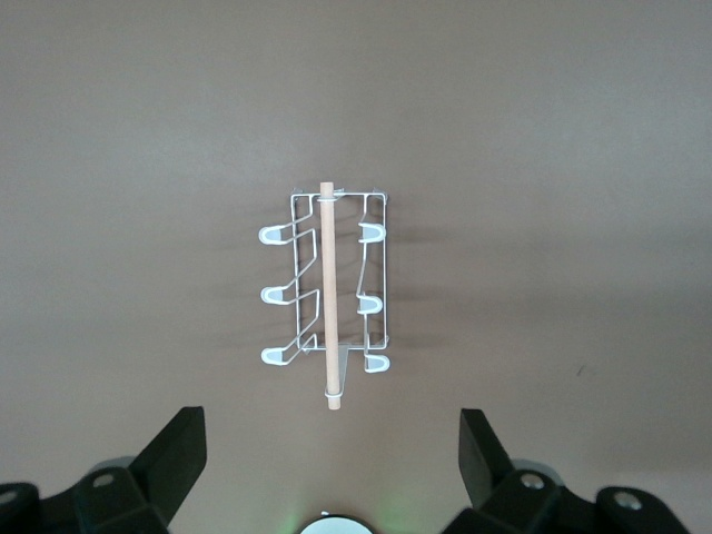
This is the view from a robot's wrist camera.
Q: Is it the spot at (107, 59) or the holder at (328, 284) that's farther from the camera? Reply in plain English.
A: It would be the spot at (107, 59).
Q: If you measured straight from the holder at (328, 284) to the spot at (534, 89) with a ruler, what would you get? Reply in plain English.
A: ~39.2 centimeters
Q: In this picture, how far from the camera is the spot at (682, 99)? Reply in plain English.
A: About 57.3 centimeters.
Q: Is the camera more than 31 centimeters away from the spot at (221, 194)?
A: yes
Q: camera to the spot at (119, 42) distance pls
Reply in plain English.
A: I'd estimate 58.2 centimeters.
